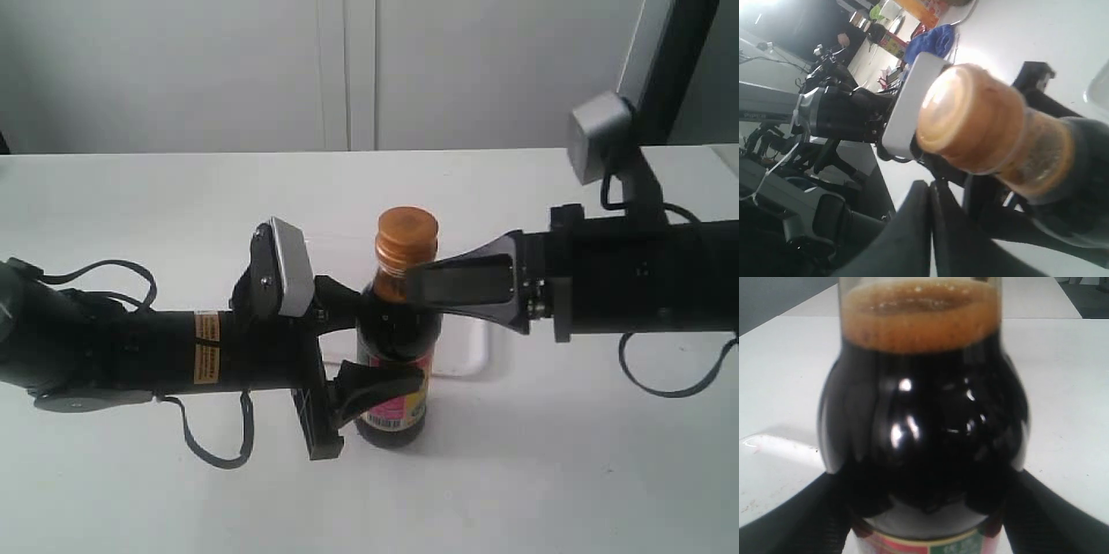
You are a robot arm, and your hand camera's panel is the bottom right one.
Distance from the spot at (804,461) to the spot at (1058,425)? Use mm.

263 millimeters

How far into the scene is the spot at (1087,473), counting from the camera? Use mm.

247 millimeters

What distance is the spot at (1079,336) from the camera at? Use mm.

479 millimeters

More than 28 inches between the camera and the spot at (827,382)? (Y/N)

N

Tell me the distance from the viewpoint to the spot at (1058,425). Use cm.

30.2 centimeters

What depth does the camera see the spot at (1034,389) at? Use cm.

36.2 centimeters

